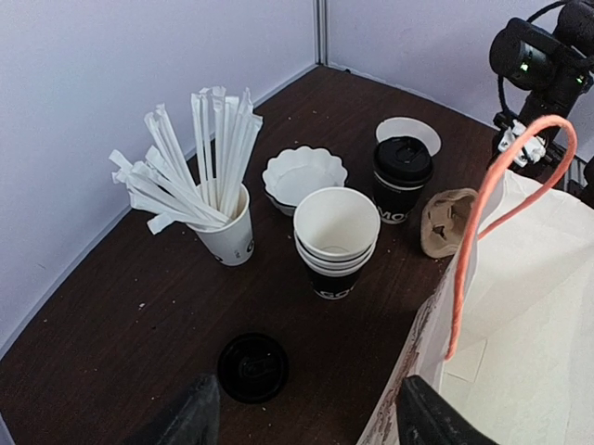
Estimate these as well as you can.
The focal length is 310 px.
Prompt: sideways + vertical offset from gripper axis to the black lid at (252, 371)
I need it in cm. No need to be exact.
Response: left 7 centimeters; down 22 centimeters

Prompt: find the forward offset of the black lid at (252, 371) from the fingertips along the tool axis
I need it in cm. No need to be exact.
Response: 19 centimeters

